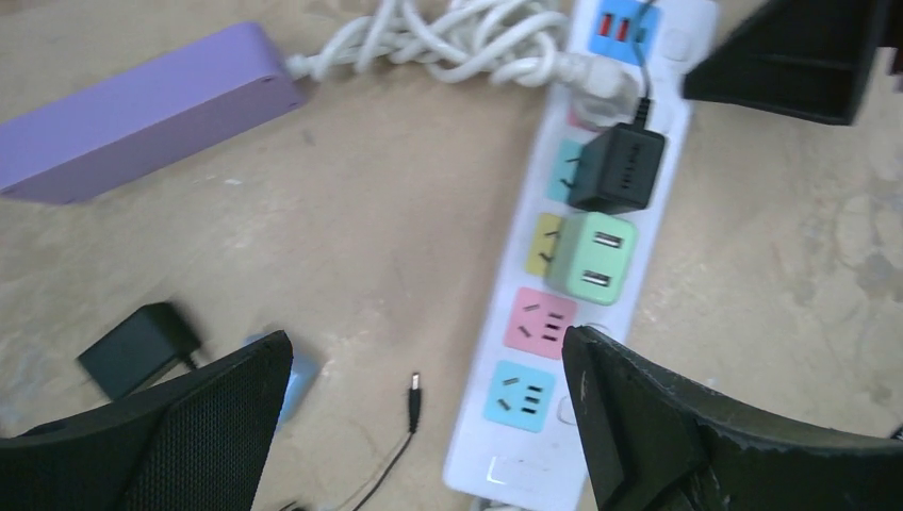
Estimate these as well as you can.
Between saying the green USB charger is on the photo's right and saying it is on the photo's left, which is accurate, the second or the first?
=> the first
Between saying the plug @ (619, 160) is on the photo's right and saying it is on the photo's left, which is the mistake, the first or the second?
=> the second
